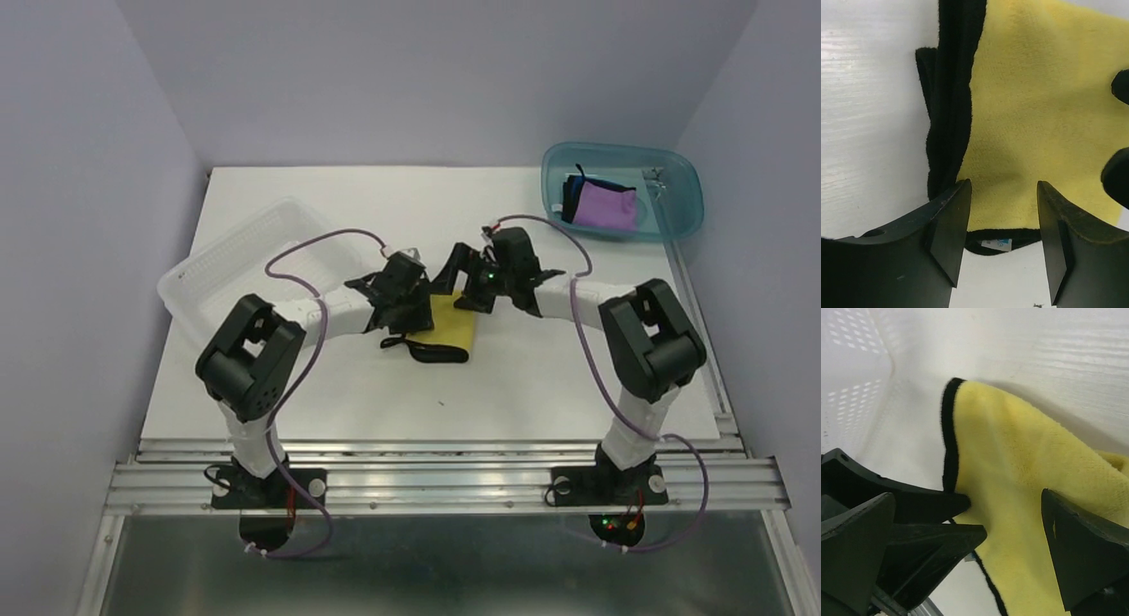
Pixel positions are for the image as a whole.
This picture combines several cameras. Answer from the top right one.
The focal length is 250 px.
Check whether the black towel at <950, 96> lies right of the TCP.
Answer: no
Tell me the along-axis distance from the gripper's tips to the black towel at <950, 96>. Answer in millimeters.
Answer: Around 17mm forward.
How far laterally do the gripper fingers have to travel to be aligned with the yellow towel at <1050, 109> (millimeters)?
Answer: 29mm right.
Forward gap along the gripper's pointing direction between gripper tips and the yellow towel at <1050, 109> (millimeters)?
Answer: That'd be 41mm.
